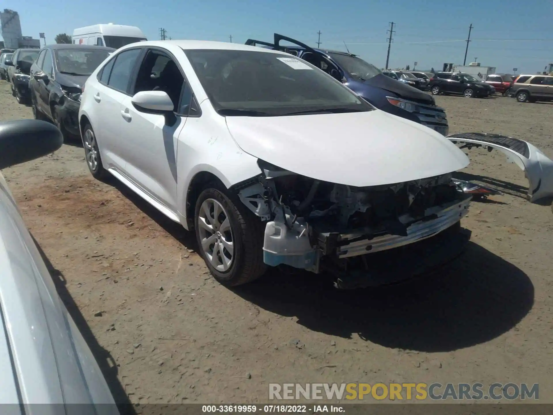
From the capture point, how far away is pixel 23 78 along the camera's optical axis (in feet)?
42.2

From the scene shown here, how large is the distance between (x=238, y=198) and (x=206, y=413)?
4.29ft

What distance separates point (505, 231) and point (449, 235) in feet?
5.21

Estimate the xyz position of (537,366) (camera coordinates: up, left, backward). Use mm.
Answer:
(-957, -1572, -2516)

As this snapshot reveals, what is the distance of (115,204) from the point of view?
4770mm

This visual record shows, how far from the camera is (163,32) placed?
191 feet

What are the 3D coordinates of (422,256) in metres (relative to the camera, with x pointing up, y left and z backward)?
(-0.34, -1.01, -2.91)

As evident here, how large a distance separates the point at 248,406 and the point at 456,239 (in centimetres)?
199

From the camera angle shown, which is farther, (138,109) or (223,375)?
(138,109)

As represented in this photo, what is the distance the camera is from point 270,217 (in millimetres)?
2652

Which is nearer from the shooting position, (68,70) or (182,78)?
(182,78)

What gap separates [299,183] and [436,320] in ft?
4.40

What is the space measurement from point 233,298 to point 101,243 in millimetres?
1551

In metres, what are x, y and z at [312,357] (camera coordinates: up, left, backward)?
(-0.90, -0.22, -2.52)

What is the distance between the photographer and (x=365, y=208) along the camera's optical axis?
2602 millimetres

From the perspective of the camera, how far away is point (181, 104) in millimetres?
3430

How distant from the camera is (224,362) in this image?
246 cm

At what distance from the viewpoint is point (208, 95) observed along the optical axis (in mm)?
3225

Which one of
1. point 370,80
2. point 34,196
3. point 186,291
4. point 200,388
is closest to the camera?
point 200,388

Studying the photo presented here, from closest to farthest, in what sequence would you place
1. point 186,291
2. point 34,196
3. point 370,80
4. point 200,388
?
point 200,388
point 186,291
point 34,196
point 370,80

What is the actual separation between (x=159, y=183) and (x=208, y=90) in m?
0.96

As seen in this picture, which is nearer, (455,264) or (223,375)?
(223,375)

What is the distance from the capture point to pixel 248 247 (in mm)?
2787
